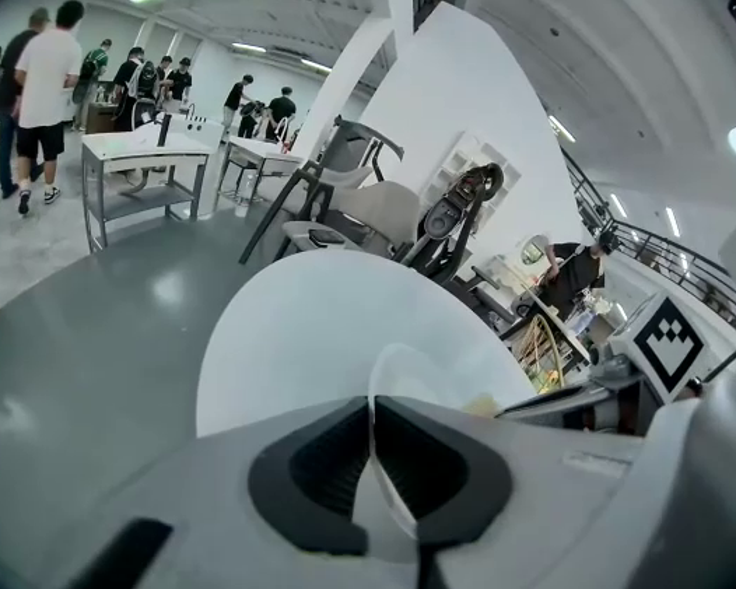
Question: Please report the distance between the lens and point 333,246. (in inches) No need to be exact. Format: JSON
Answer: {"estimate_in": 32}

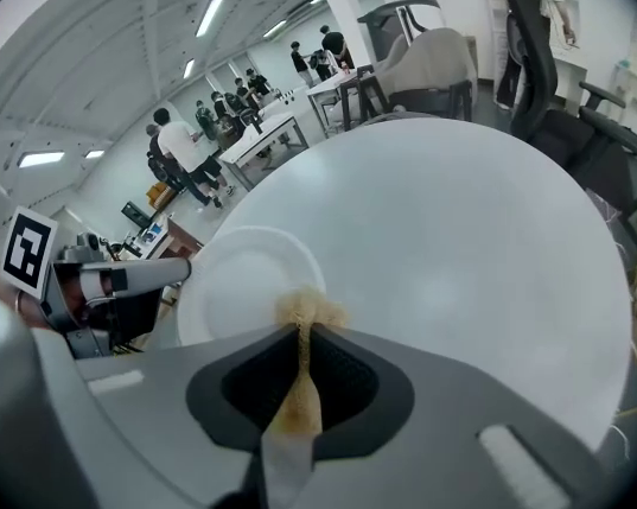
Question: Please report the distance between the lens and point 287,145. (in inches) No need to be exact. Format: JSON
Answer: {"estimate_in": 67}

